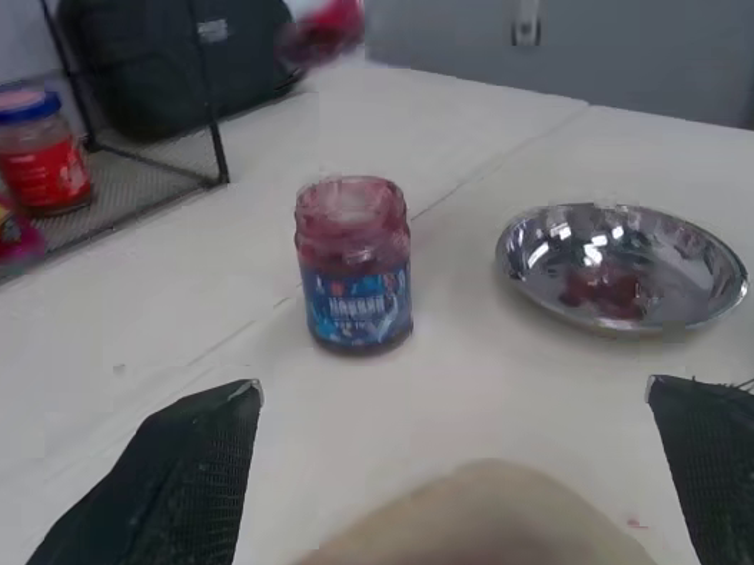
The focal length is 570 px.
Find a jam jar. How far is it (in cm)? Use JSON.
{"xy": [351, 218], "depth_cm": 25.8}
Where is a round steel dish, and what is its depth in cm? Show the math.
Location: (613, 268)
Endpoints: (500, 268), (744, 268)
Apparent size = 744 - 500 = 244 px
True size ≈ 13.7 cm
Distance = focal length × true size / apparent size = 570 × 13.7 / 244 = 32.0 cm
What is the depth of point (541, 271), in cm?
35.5
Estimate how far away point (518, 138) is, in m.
0.54
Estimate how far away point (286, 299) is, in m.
0.34
